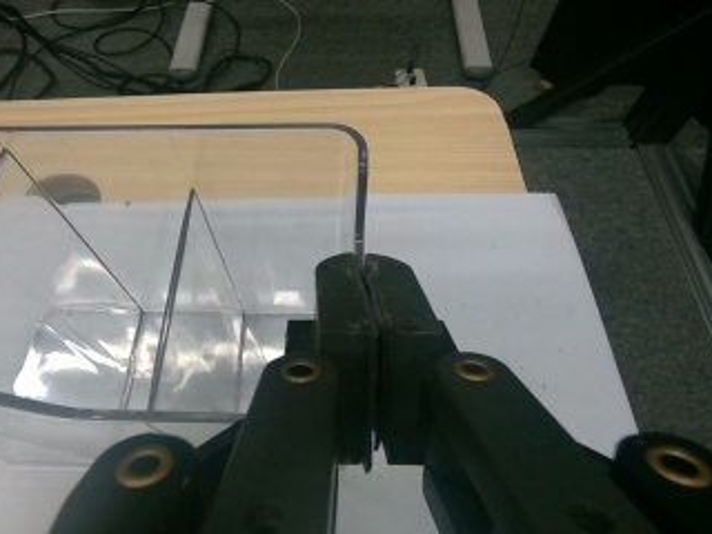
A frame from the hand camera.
Query: Range to the spot at pixel [414, 501]?
Result: Around 163 mm.
Query: How far does the spot at pixel [428, 263] lie from the point of view of this shot?
Result: Around 210 mm.
Query: Which has the lower depth value, the spot at pixel [472, 388] or the spot at pixel [185, 72]?
Result: The spot at pixel [472, 388].
Query: Is the gap between the camera and the spot at pixel [87, 74] smaller than 700 mm?
Result: Nope.
Query: What is the distance between the camera and the spot at pixel [535, 130]?
Result: Around 1122 mm.
Query: distance camera the spot at pixel [121, 45]
Result: Around 1264 mm.
